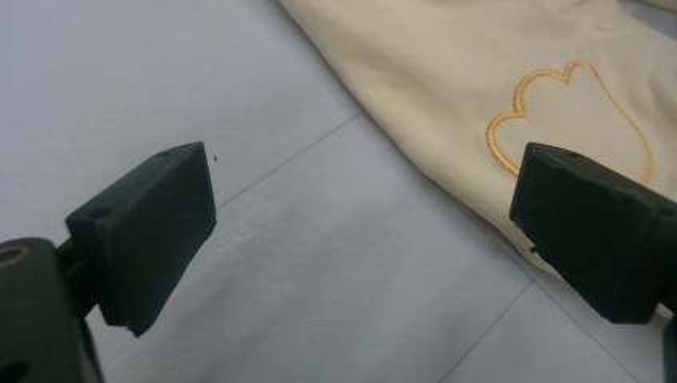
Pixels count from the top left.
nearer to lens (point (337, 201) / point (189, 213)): Point (189, 213).
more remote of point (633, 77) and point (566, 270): Point (633, 77).
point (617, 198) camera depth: 64 mm.
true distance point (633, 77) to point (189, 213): 177 mm.
